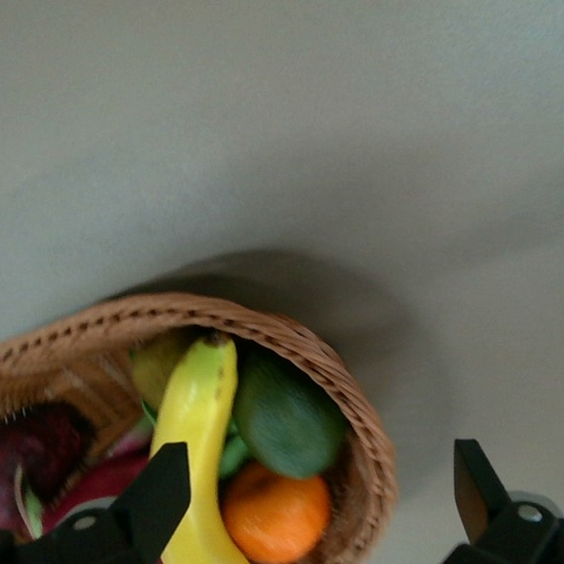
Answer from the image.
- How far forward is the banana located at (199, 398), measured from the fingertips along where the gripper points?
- 82 millimetres
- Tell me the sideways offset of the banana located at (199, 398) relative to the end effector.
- 71 millimetres to the left
